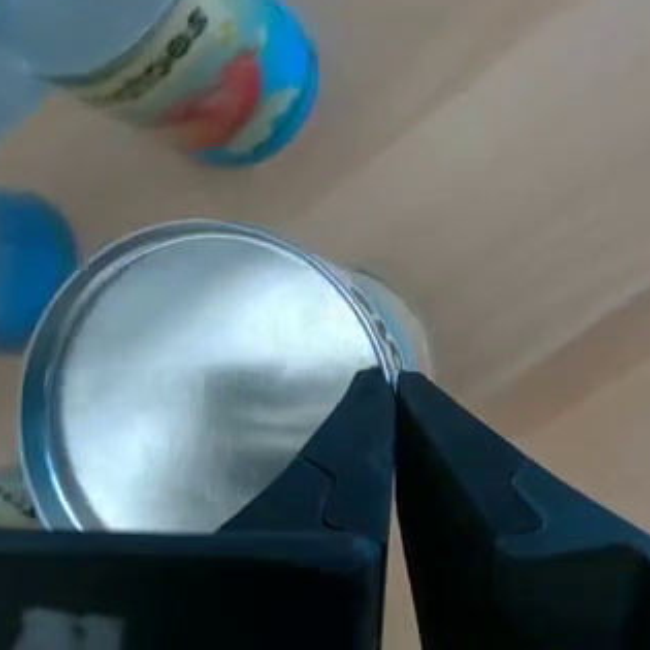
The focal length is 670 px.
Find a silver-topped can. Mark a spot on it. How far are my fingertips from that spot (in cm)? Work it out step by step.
Where the fingertips would meet: pixel (387, 402), depth ~ 11.0 cm
Silver-topped can: pixel (207, 339), depth ~ 12.7 cm
Forward = object depth - fingertip depth = 12.7 - 11.0 = 1.7 cm
Right of the fingertips ~ -3.3 cm
Down from the fingertips ~ -0.9 cm
Total distance = sqrt(forward**2 + right**2 + down**2) = sqrt(1.7**2 + (-3.3)**2 + (-0.9)**2) = 3.8 cm
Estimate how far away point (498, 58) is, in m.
0.226
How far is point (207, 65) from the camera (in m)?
0.176
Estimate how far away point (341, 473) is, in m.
0.070
